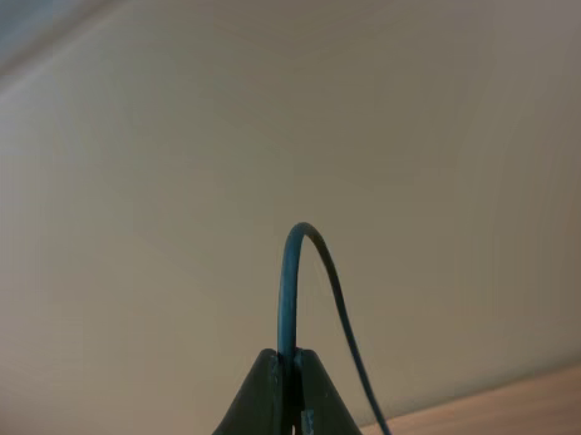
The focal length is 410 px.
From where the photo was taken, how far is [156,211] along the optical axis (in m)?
0.594

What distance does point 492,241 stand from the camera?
55.9cm

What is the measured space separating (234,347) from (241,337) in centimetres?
2.6

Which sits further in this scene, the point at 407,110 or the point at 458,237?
the point at 458,237

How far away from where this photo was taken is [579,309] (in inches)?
23.12

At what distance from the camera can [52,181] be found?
0.595m

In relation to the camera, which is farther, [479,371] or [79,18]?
[479,371]

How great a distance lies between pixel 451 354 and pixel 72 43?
0.704 m

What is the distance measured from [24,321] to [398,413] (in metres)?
0.672

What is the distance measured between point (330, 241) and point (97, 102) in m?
0.370

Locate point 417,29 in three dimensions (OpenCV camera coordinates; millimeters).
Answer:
(144, -215, 464)

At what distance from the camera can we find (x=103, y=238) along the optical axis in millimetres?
622

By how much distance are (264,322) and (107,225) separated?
285 mm

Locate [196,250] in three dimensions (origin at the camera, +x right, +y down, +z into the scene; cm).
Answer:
(-14.2, 4.9, 61.2)

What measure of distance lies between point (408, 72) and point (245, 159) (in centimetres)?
23.2

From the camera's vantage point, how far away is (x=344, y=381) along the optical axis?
685 millimetres

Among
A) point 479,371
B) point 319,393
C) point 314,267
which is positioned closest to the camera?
point 319,393

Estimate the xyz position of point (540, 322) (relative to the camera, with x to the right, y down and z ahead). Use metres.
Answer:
(0.372, 0.157, 0.602)

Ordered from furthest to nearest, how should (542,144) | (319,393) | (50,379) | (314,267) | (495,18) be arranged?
(50,379), (314,267), (542,144), (495,18), (319,393)

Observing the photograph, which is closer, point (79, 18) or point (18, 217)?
point (79, 18)

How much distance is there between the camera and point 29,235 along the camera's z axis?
0.634 meters

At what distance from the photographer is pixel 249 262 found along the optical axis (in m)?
0.611

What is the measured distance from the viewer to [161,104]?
534 millimetres
